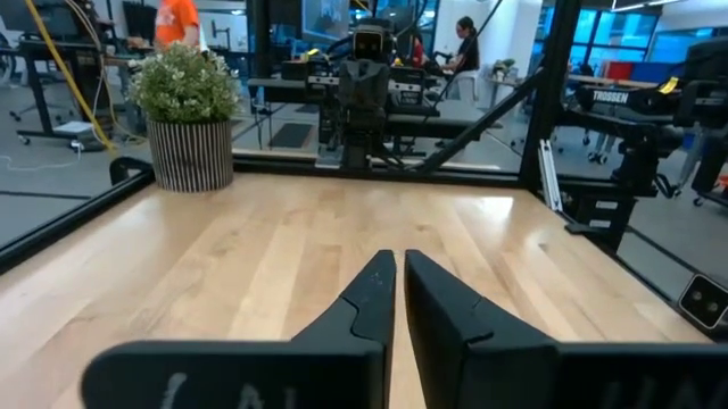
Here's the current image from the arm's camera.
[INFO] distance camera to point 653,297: 426 mm
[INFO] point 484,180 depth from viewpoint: 763 mm
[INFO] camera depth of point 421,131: 1112 mm
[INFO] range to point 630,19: 4145 mm
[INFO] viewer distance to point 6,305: 338 mm
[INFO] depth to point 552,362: 37 mm
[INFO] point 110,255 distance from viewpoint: 430 mm
